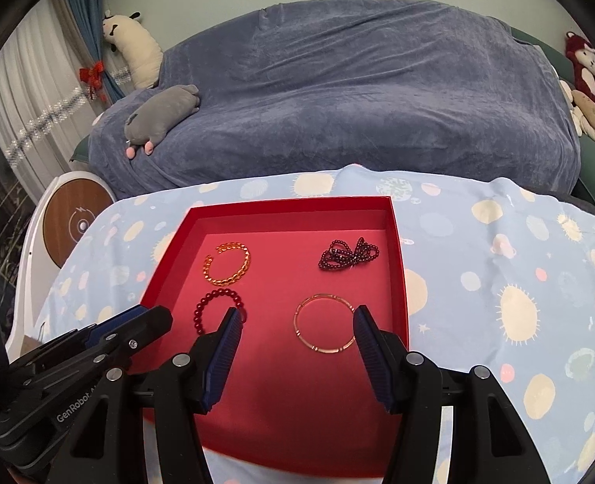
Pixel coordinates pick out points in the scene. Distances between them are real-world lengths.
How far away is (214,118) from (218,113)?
69 mm

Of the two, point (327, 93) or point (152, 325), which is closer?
point (152, 325)

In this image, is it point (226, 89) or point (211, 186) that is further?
point (226, 89)

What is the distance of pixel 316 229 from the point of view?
0.915 feet

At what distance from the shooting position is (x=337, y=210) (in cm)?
25.4

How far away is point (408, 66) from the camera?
723 millimetres

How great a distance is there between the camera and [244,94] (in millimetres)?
998

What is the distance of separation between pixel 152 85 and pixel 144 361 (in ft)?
5.546

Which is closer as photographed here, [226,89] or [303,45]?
[303,45]

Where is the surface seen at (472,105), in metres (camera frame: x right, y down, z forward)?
(0.621, -0.495, 0.589)

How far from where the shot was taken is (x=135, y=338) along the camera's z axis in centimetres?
10.3

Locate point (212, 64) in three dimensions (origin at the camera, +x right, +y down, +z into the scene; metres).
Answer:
(-0.460, -0.982, 1.007)

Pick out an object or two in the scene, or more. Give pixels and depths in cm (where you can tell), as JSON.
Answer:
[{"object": "light blue cloth", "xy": [491, 287], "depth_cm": 18.3}, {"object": "bangle", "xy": [325, 295]}]

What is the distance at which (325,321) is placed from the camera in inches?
8.19

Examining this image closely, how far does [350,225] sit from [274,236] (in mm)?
90

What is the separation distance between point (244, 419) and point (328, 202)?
222mm

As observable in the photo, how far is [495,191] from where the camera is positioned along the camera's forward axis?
0.855ft

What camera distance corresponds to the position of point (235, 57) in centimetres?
96.4
